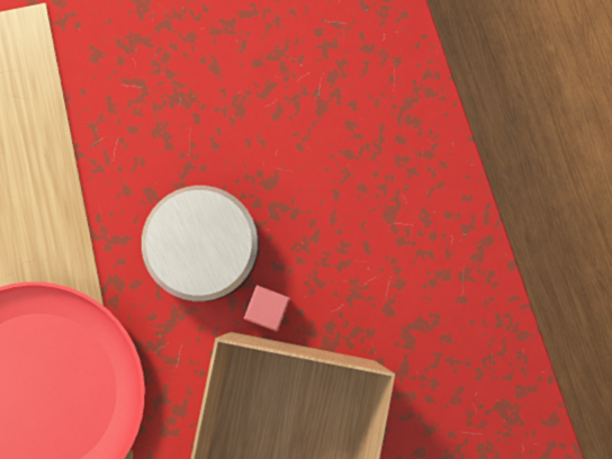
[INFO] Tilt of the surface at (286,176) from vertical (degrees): 90°
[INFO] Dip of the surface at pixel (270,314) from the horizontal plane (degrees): 0°
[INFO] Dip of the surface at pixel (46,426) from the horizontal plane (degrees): 0°
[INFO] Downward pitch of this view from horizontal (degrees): 83°
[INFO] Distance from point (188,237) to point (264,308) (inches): 3 inches
